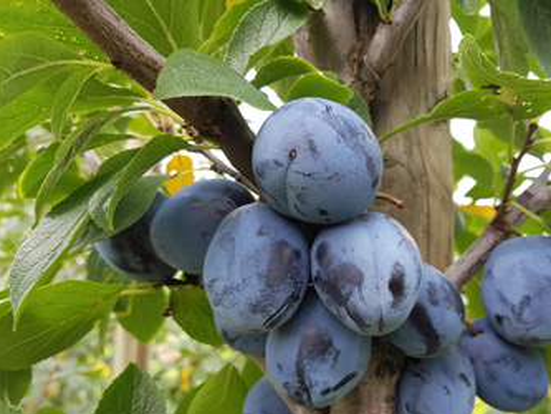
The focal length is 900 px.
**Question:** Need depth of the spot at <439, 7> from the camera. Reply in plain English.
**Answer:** The distance from the camera to the spot at <439, 7> is 42.8 centimeters.

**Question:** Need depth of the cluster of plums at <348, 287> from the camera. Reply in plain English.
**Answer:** The distance from the camera to the cluster of plums at <348, 287> is 31.4 centimeters.

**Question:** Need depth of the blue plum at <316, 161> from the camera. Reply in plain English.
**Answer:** The distance from the camera to the blue plum at <316, 161> is 30.6 centimeters.

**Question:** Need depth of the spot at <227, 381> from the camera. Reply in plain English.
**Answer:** The distance from the camera to the spot at <227, 381> is 49.8 centimeters.

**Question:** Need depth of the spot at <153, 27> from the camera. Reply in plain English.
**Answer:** The distance from the camera to the spot at <153, 27> is 33.3 centimeters.

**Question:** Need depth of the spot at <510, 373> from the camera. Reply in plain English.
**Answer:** The distance from the camera to the spot at <510, 373> is 42.6 centimeters.

